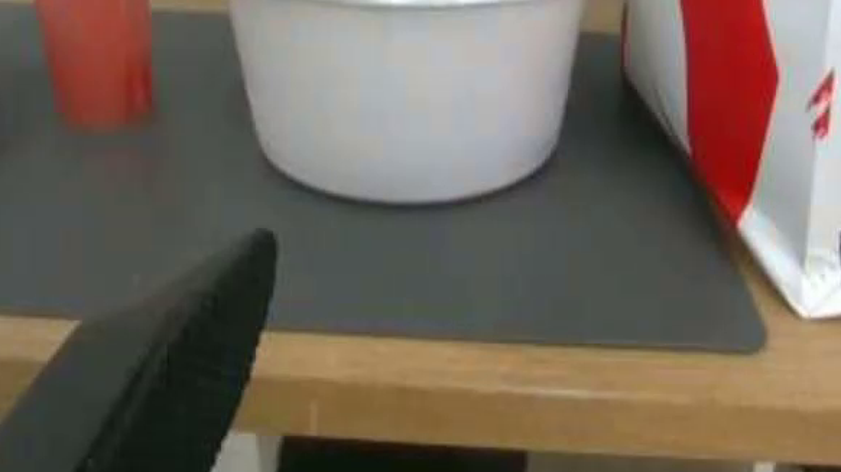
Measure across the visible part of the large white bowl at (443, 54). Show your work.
Physical size ≈ 18.3 cm
Endpoints: (239, 54), (572, 54)
Size in the image = 572 − 239 = 333 px
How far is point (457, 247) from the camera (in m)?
0.36
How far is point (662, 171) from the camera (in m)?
0.44
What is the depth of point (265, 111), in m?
0.38
